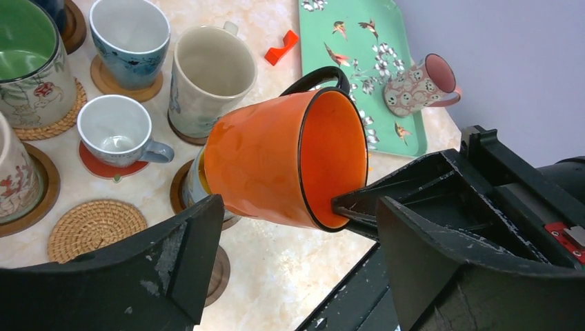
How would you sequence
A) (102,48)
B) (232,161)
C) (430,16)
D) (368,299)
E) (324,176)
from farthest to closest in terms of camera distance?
(430,16) > (368,299) > (102,48) > (324,176) > (232,161)

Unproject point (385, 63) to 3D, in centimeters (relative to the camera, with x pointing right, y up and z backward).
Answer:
(20.9, 24.2, -70.1)

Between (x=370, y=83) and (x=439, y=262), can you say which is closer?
(x=439, y=262)

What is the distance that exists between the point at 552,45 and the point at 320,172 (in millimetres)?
684

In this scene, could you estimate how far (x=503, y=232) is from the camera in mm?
138

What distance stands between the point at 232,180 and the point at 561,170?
7.19 inches

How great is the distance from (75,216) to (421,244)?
1.279ft

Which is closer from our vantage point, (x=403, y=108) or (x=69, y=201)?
(x=69, y=201)

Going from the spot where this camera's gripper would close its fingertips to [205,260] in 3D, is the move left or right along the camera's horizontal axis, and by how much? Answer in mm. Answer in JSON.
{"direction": "left", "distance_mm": 37}

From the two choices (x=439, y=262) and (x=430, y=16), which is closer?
(x=439, y=262)

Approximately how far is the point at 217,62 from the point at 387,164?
0.39 m

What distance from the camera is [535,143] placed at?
0.72 metres

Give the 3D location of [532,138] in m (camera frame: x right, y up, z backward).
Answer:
(0.572, 0.065, -0.715)

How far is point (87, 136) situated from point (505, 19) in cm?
80.6

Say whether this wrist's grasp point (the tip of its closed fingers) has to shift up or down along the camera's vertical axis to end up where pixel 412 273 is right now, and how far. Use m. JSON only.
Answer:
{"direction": "down", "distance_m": 0.017}

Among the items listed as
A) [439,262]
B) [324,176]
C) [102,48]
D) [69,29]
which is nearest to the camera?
[439,262]

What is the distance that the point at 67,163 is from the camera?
14.20 inches

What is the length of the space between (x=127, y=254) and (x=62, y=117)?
0.39 m

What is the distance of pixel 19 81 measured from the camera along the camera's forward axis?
267 millimetres

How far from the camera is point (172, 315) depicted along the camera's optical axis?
0.09 meters

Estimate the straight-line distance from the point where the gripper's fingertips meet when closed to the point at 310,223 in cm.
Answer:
2.5

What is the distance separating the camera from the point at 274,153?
0.16m

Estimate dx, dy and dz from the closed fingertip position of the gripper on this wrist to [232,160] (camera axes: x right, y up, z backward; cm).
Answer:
(-4.1, 2.3, -3.7)

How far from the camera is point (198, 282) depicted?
0.11m

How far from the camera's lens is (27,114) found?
0.32 m

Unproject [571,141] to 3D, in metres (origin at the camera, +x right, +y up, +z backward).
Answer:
(0.619, 0.056, -0.665)

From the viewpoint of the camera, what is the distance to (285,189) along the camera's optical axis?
16.1 cm
